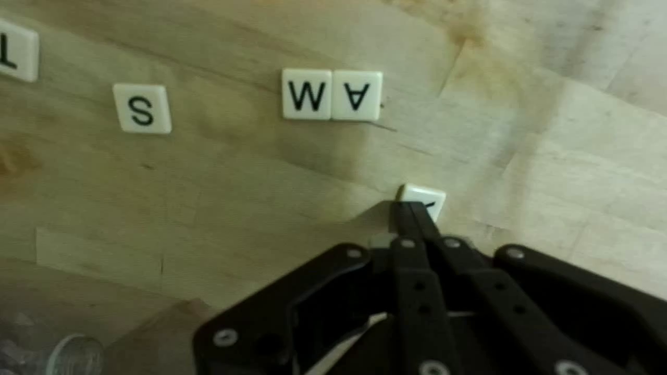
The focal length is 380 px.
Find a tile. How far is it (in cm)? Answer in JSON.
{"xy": [142, 103], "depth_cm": 14.7}
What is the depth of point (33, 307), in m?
0.203
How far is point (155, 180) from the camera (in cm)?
16.8
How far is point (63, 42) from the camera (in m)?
0.140
